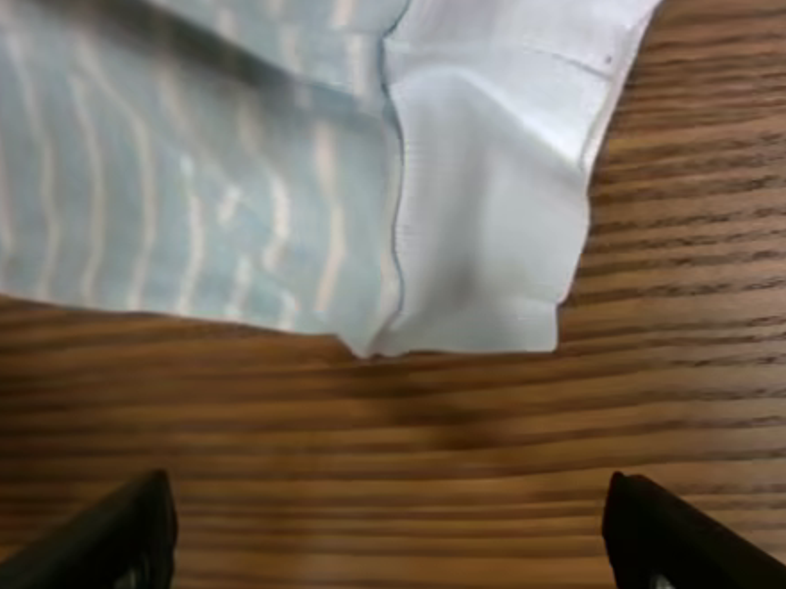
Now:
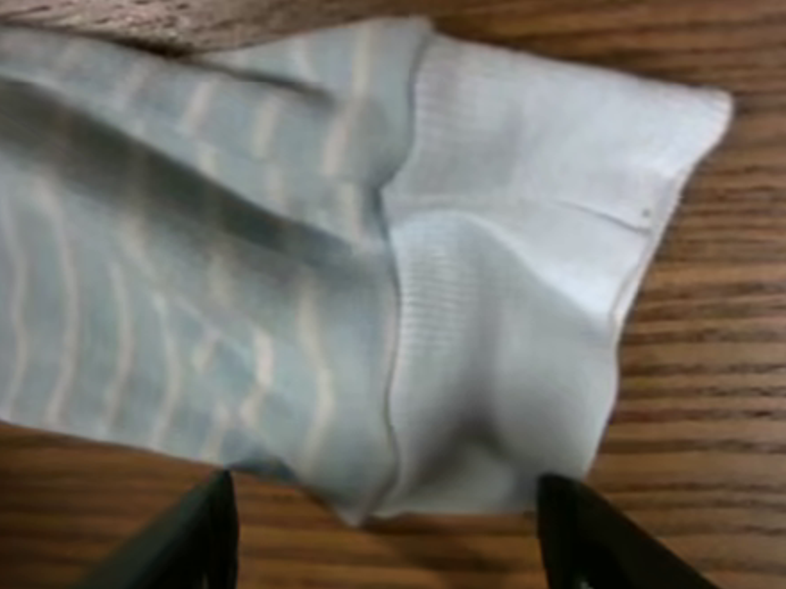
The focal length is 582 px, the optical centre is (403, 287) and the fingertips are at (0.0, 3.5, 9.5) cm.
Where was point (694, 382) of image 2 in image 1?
[628, 238]
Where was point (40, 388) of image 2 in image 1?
[72, 266]
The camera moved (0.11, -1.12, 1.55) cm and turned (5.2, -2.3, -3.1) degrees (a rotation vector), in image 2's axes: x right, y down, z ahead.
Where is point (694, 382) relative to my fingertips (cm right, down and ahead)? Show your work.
Same point in image 1: (628, 238)
Lens distortion: small
Without the rotation = (628, 238) rotated by (-5.2, 2.3, 3.1) degrees = (656, 304)
Disparity in y = 304 - 382 = -78 px
Pixels from centre = 304 - 287 = 17 px
Depth = (focal length * move down - pixels from centre * move ahead) / disparity = (582 * (-1.12) - 17 * 1.55) / (-78) = (-651.84 - 26.35) / (-78) = -678.19 / (-78) = 8.7 cm
Right of the camera = (x - centre x) * depth / focal length = (694 - 403) * 8.7 / 582 = 4.3 cm
Down from the camera = (y - centre y) * depth / focal length = (382 - 287) * 8.7 / 582 = 1.4 cm
From the fingertips = (right, down, depth) - fingertips = (4.3, 1.4, 8.7) - (0.0, 3.5, 9.5) = (4.3, -2.1, -0.8) cm
Would closing now pinch that exact spot? no
